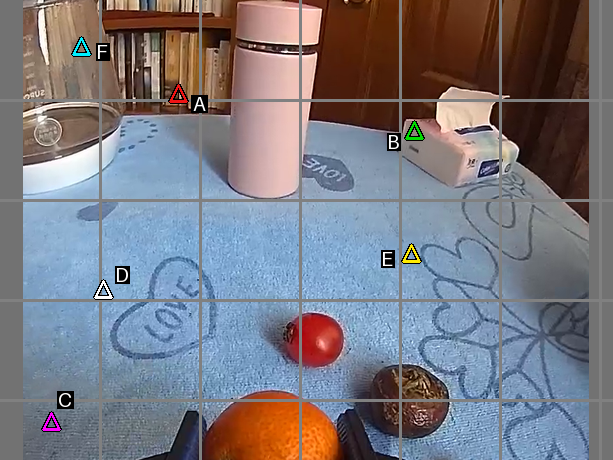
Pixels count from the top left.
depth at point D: 0.238m
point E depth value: 0.324m
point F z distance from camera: 0.324m
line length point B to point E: 0.214m
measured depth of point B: 0.484m
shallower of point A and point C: point C
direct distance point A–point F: 0.834m
